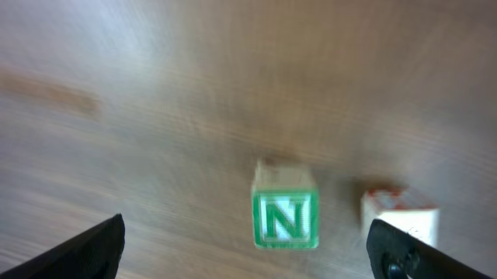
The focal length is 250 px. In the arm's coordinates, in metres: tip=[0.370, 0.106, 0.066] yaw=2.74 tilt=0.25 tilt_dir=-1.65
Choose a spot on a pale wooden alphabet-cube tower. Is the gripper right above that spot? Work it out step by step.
Pale wooden alphabet-cube tower: pixel (285, 194)
Going straight down, the gripper lands at: (249, 206)
Offset right in the picture ≈ 0.016 m
Offset up in the picture ≈ 0.007 m
Picture right, in the arm's axes = (cos(yaw), sin(yaw)) = (cos(2.74), sin(2.74)) = (-0.920, 0.391)
Picture up, in the arm's axes = (-sin(yaw), cos(yaw)) = (-0.391, -0.920)
Move = offset right × picture right + offset up × picture up = 0.016 × (-0.920, 0.391) + 0.007 × (-0.391, -0.920) = (-0.017, 0.000) m
New position = tip + move = (0.370, 0.106) + (-0.017, 0.000) = (0.353, 0.106) m
Length of the move = √((-0.017)² + 0.000²) = 0.017 m
Lined up (within 0.02 m)? 0.017 < 0.02, so yes
